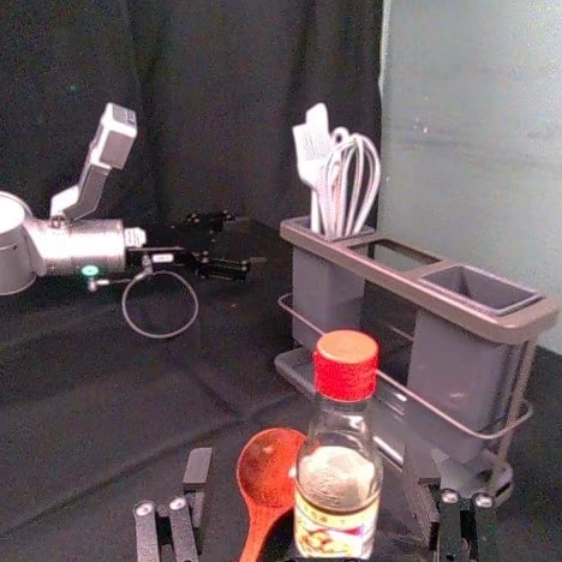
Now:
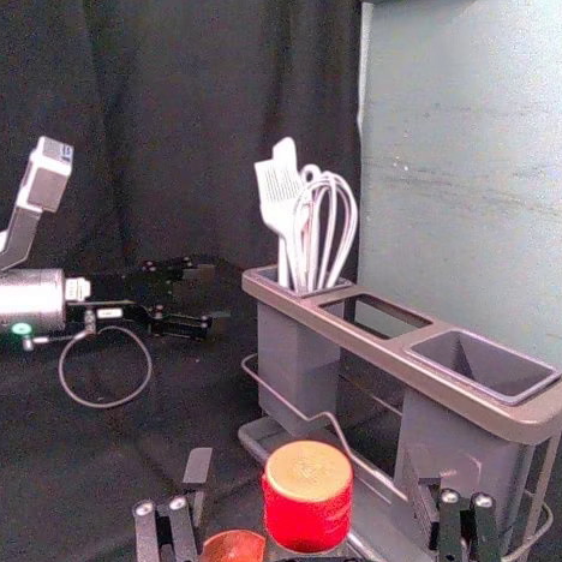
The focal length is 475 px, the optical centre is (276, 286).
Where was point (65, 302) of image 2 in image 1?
[126, 247]
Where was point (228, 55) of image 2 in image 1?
[256, 20]
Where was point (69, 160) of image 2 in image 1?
[133, 123]
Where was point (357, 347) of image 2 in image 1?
[379, 279]
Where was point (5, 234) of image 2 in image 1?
[77, 188]
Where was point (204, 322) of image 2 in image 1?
[244, 266]
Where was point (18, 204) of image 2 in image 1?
[91, 162]
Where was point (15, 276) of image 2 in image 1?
[83, 226]
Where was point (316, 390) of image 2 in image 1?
[343, 321]
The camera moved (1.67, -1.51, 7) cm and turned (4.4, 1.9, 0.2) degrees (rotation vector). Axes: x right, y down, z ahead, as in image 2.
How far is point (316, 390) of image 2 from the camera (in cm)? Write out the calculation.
Match in image 1: (343, 321)
Lens distortion: small
With the camera's turn undone = (343, 321) rotated by (-4.4, -1.9, -0.2) degrees = (328, 358)
Shift in y = 358 - 390 = -32 px
Pixels from centre = 358 - 286 = 72 px
Depth = (focal length * move down - pixels from centre * move ahead) / shift = (475 * (-1.51) - 72 * 7) / (-32) = (-717.25 - 504) / (-32) = -1221.25 / (-32) = 38.2 cm
